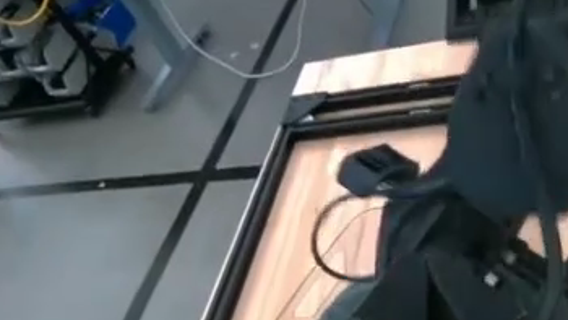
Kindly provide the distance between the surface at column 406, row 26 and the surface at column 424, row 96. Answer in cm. around 198.0 centimetres
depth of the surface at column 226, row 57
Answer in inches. around 117.7 inches
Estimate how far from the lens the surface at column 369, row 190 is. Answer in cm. around 31.1 centimetres
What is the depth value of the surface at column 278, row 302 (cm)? around 56.4 centimetres
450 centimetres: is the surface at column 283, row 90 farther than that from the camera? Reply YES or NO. NO
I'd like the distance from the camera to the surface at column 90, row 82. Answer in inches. around 124.7 inches
